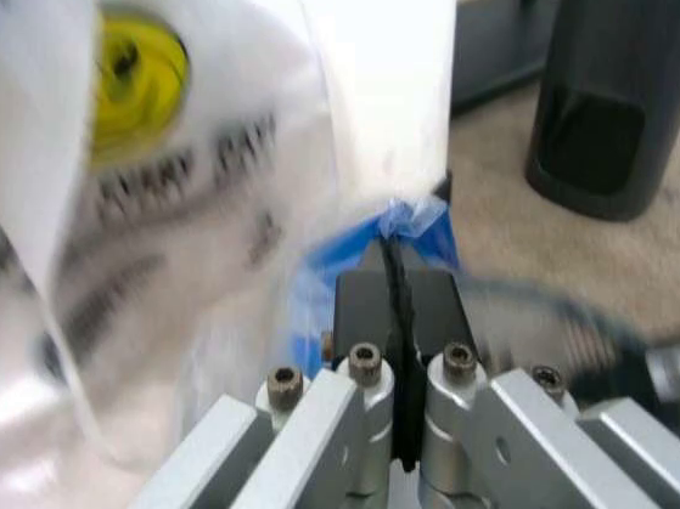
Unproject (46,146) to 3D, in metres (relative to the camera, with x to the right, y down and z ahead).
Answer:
(-0.136, -0.038, 0.186)

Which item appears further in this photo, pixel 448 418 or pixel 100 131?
pixel 100 131

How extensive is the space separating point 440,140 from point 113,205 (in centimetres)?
54.5

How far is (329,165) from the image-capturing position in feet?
1.213

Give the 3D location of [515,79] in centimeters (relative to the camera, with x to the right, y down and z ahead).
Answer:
(45.2, -33.8, 99.8)

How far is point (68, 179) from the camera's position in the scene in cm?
17.8

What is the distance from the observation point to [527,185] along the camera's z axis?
2.607 ft

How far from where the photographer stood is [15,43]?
0.589 ft

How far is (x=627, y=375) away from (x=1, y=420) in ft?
1.154

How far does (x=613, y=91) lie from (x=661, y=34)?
3.08 inches

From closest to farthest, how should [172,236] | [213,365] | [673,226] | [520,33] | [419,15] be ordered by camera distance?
[172,236] < [213,365] < [419,15] < [673,226] < [520,33]

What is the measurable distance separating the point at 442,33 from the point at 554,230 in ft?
1.116

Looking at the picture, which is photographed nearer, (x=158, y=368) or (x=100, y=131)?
(x=100, y=131)

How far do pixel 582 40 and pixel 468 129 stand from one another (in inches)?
13.92

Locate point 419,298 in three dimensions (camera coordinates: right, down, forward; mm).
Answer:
(23, 9, 112)

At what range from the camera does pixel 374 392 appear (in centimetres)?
8.7

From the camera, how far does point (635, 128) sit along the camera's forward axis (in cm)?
61.9

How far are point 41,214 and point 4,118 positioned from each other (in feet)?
0.124

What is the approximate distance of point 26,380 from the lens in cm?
26.8

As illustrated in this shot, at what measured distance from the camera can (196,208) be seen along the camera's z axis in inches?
12.08

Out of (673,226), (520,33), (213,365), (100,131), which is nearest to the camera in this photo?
(100,131)

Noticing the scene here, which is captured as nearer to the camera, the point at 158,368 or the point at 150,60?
the point at 150,60

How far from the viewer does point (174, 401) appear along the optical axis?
0.404 meters
